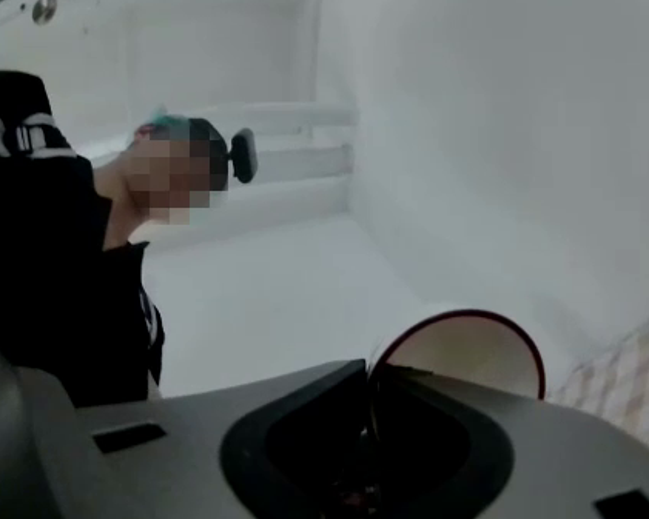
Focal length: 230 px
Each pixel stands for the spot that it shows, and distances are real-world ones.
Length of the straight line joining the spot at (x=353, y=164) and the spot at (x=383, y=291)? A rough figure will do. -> 0.60 m
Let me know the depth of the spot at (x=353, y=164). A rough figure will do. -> 1.01 m
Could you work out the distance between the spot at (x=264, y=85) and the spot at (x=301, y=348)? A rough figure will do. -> 1.41 m
